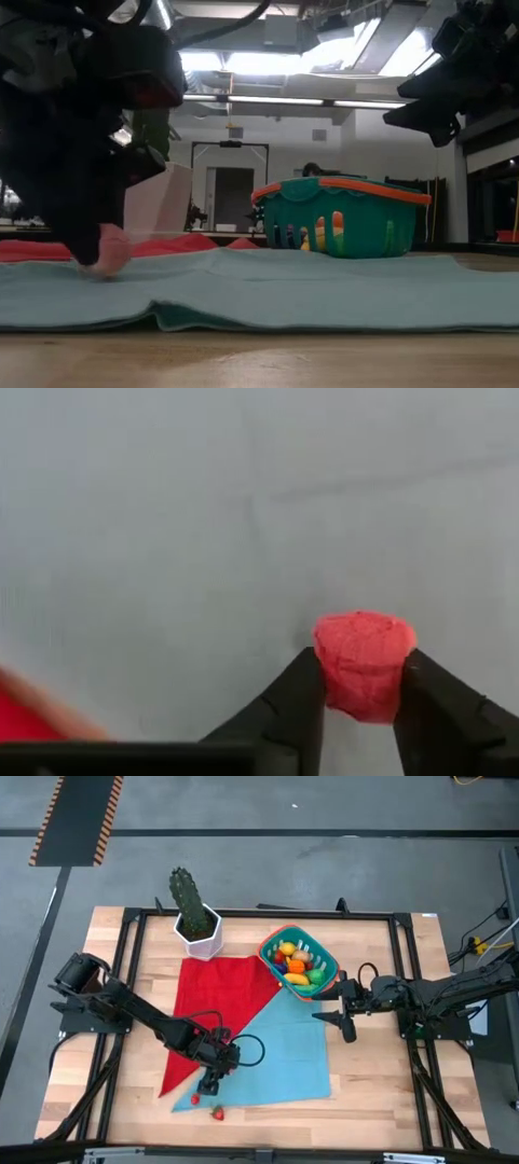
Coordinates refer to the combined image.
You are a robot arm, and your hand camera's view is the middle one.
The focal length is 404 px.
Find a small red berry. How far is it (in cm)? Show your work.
Location: (362, 644)
Edges: (344, 712), (371, 612)
Size in the image = sqrt((371 - 344)**2 + (712 - 612)**2) = 104 px
True size ~ 2.4 cm
Distance = focal length * true size / size in the image = 404 * 2.4 / 104 = 9.3 cm
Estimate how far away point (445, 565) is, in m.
0.119
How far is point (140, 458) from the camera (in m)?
0.114
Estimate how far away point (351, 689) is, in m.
0.088
